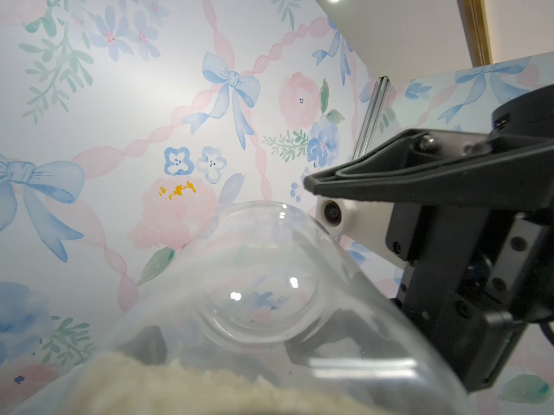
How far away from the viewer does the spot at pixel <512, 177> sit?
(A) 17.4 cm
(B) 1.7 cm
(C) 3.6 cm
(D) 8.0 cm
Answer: (D) 8.0 cm
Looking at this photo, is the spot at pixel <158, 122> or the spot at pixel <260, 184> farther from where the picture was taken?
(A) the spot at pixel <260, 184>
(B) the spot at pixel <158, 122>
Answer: (A) the spot at pixel <260, 184>
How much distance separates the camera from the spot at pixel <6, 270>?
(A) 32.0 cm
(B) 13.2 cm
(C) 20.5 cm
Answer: (A) 32.0 cm
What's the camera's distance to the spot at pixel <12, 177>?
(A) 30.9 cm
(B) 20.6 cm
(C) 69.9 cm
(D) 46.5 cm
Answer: (A) 30.9 cm
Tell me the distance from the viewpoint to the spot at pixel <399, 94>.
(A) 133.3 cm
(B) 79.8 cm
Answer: (B) 79.8 cm
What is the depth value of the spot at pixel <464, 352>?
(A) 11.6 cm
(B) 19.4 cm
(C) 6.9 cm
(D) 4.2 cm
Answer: (A) 11.6 cm
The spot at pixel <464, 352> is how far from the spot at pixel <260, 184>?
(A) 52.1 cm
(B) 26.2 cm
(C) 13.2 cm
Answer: (A) 52.1 cm
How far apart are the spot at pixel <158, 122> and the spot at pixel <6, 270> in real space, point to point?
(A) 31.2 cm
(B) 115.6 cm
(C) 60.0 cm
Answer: (A) 31.2 cm
